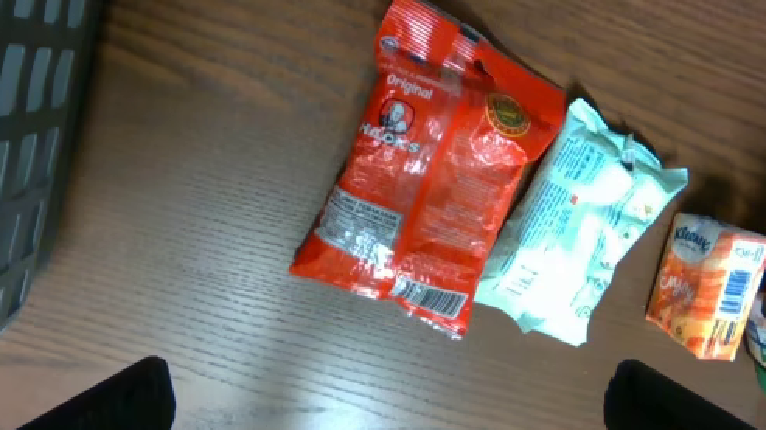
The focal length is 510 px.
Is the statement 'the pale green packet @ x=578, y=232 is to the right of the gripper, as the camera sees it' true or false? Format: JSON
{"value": "true"}
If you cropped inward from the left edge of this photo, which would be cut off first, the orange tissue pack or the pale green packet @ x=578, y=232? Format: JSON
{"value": "the pale green packet"}
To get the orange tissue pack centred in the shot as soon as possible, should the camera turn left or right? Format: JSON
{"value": "right"}
